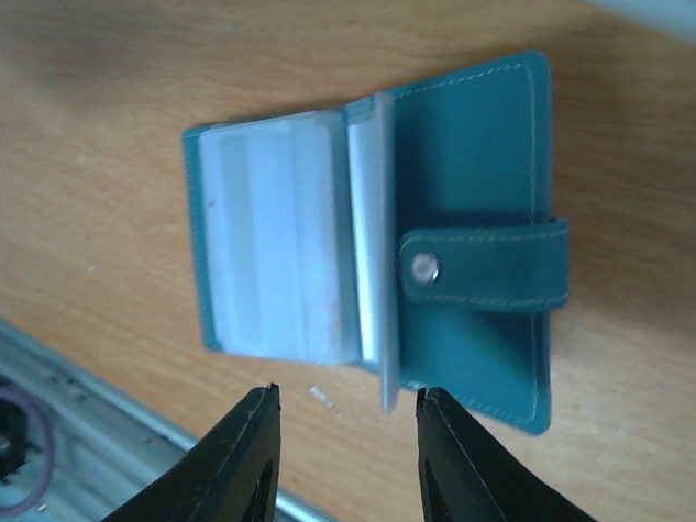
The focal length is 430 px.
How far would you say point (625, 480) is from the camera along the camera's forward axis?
0.146 meters

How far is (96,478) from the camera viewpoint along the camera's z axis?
27.0cm

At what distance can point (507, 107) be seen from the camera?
11.0 cm

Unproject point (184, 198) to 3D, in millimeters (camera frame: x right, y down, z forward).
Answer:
(-78, -30, 206)

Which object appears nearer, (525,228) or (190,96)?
(525,228)

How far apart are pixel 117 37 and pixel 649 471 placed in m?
0.286

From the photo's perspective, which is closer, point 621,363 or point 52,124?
point 621,363

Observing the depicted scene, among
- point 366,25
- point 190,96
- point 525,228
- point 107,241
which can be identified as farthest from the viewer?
point 107,241

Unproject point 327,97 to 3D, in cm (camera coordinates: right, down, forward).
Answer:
(-0.8, -6.4, 16.8)

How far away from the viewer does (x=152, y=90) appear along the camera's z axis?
204 millimetres

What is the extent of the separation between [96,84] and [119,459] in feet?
0.710

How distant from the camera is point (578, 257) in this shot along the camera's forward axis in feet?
0.463

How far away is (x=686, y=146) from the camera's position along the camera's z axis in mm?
125

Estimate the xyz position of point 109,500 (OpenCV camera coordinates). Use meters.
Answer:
(-0.150, 0.150, 0.269)

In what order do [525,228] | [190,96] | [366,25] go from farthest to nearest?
[190,96], [366,25], [525,228]

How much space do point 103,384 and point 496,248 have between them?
259mm

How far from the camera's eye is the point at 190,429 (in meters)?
0.230

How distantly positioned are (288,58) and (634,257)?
14.4 cm

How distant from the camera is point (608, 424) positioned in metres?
0.145

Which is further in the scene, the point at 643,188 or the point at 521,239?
the point at 643,188

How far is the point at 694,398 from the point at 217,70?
0.214 m

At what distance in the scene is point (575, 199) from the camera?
0.455ft

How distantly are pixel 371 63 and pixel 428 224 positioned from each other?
0.071 metres
